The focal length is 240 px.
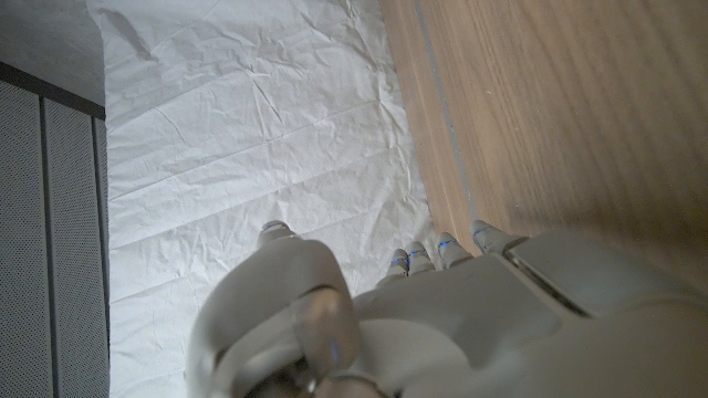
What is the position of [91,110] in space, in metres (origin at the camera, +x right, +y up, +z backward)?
(-1.408, 0.497, -1.309)

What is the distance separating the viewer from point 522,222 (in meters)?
0.180

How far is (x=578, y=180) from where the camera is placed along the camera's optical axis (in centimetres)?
12.1

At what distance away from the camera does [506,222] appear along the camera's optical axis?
20.6cm

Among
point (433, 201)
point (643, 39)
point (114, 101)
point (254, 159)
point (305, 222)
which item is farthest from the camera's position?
point (114, 101)

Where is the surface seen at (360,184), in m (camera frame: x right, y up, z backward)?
(0.011, 0.058, -0.564)

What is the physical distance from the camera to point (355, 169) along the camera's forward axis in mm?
569

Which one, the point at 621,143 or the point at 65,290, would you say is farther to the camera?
the point at 65,290

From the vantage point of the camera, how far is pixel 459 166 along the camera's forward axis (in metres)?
0.287

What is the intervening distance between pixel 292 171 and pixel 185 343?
0.440 metres

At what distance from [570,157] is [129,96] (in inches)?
39.36

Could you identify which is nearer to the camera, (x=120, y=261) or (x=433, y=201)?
(x=433, y=201)

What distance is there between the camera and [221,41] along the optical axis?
66.9cm

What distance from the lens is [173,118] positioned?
666 mm

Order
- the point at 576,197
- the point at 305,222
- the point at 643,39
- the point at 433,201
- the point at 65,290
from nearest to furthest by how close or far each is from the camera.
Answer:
the point at 643,39
the point at 576,197
the point at 433,201
the point at 305,222
the point at 65,290

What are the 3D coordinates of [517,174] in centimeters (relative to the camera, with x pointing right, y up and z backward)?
(11.4, 2.4, -17.3)

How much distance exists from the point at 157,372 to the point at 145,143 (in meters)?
0.538

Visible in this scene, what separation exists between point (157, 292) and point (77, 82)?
128.0cm

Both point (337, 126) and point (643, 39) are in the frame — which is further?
point (337, 126)

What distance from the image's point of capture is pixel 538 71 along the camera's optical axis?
0.432 ft

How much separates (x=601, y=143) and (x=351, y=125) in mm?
516

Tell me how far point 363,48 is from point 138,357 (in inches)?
34.10

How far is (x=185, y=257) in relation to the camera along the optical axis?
1.972 feet
